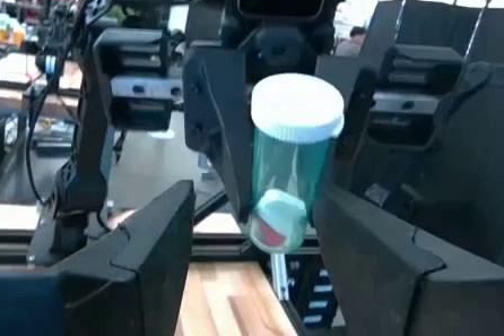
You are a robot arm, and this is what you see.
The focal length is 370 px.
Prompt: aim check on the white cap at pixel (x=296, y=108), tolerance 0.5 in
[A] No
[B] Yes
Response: A

